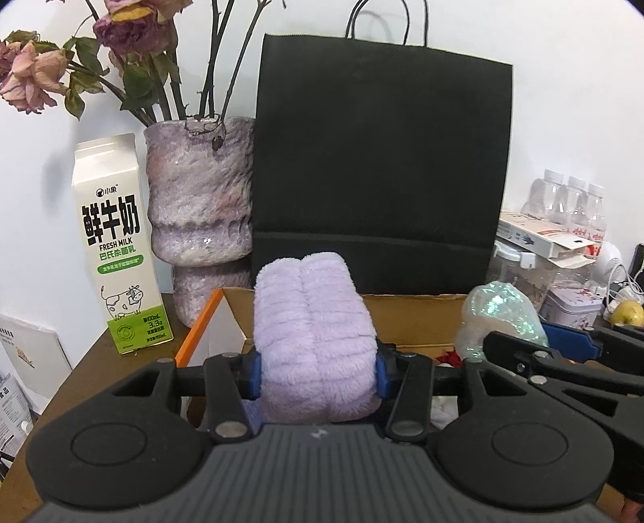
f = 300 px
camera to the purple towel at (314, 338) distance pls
116 mm
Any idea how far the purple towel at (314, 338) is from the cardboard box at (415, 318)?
217 mm
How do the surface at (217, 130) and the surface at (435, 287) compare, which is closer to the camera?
The surface at (217, 130)
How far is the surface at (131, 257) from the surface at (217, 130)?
148 mm
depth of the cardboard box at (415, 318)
306 mm
